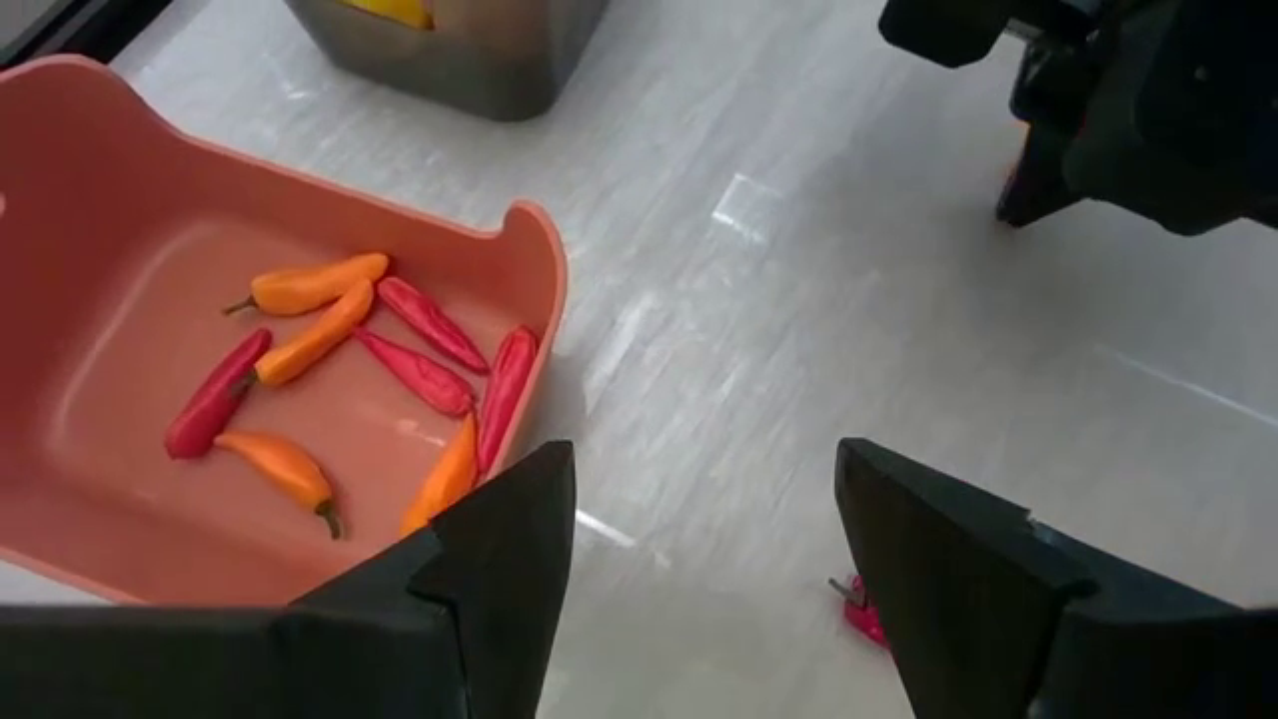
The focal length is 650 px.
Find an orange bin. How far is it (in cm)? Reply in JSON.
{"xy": [148, 218], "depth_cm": 26.2}
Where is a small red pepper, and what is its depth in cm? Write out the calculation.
Position in the image: (210, 408)
Edge pixels: (173, 459), (268, 332)
Span in the image = √((268 − 173)² + (459 − 332)²) = 159 px
Real span ≈ 5.7 cm
Distance = focal length × real span / span in the image = 650 × 5.7 / 159 = 23.3 cm
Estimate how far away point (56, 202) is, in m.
0.233
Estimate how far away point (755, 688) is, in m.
0.233
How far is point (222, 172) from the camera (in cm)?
24.5
